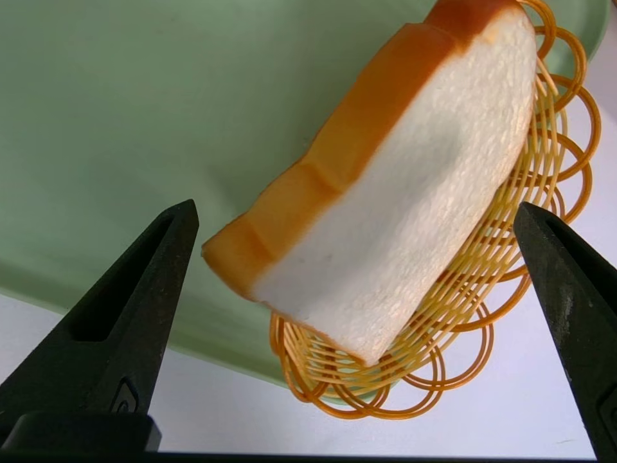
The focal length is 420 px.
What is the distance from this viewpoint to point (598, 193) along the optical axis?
264mm

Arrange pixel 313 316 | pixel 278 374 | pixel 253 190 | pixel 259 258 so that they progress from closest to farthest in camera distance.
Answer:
pixel 259 258 → pixel 313 316 → pixel 253 190 → pixel 278 374

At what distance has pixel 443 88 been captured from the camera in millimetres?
122

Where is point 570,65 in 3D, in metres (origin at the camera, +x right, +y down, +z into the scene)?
(0.145, -0.092, 0.227)

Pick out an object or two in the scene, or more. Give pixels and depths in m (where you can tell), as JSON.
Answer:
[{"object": "small yellow wicker dish", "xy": [482, 309]}, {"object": "bread", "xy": [391, 212], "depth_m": 0.134}]

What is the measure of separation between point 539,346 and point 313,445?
0.548 ft

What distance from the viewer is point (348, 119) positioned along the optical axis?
0.116m

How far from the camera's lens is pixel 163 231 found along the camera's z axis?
10.3 centimetres

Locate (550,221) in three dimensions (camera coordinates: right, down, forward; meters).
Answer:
(0.061, -0.003, 0.103)

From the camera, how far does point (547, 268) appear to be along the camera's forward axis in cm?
9.8

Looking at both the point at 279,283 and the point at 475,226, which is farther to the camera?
the point at 475,226

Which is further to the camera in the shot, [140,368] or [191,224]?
[191,224]

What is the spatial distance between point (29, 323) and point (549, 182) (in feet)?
0.787

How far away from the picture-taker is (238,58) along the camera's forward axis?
17.5 cm

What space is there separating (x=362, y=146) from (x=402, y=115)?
0.015m

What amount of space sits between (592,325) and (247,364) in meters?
0.165

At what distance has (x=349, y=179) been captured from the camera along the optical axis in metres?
0.113

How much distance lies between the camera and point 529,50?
14.5 cm
